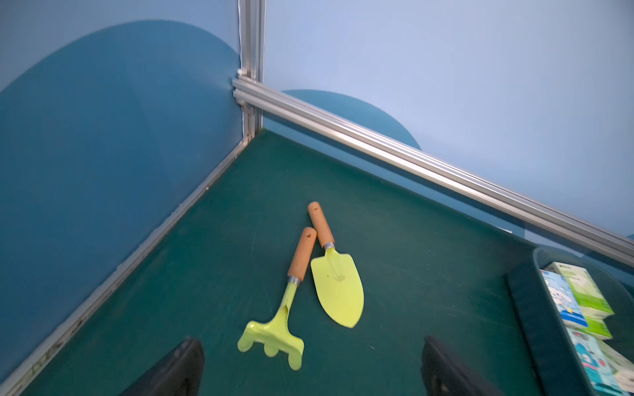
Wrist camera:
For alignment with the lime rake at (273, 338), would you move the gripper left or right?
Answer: Should be left.
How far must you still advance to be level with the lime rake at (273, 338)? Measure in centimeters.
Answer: 10.4 centimeters along the approach axis.
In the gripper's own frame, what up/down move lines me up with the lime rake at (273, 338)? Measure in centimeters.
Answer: You'd move 14.7 centimeters down.
